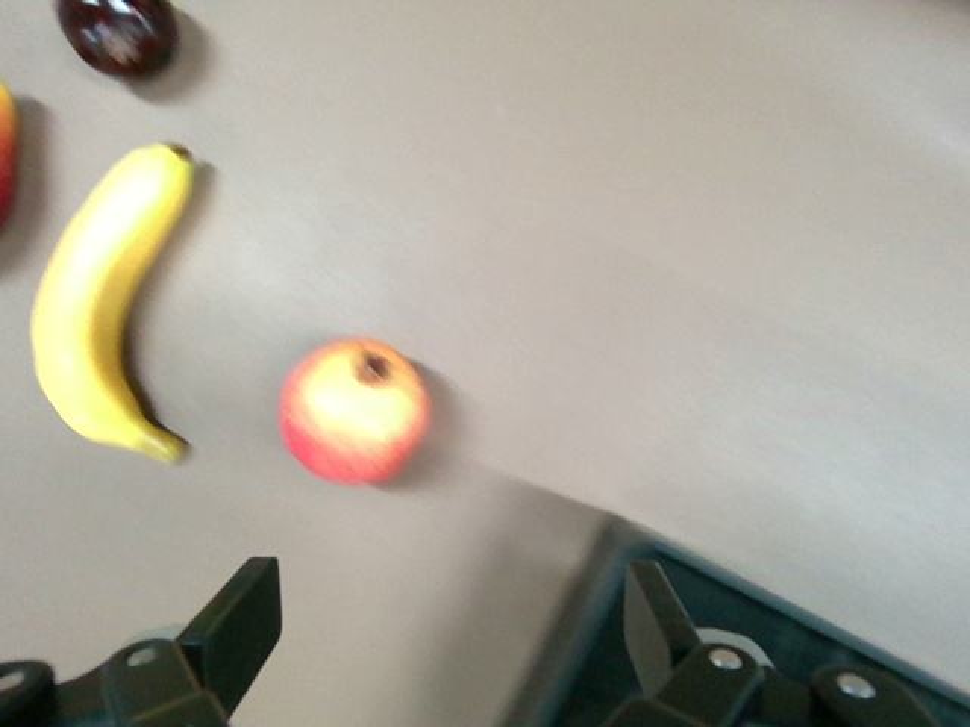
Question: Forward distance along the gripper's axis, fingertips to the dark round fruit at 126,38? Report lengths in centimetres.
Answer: Close to 19.6 cm.

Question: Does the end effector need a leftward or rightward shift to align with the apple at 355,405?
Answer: For the apple at 355,405, it's left.

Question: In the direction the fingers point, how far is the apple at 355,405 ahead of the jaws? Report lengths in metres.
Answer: Estimated 0.129 m.

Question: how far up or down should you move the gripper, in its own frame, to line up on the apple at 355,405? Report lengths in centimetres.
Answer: In the gripper's frame, the vertical correction needed to align with the apple at 355,405 is 3.4 cm up.

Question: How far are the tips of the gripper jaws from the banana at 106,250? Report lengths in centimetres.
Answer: 31.1 cm, roughly.

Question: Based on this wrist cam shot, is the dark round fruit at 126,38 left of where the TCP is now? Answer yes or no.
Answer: Yes.

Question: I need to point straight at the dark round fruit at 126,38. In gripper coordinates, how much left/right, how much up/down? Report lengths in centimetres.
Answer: Move the gripper 20.1 cm left and 23.9 cm up.

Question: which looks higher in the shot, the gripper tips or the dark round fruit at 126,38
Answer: In the shot, the dark round fruit at 126,38 appears higher than the gripper tips.

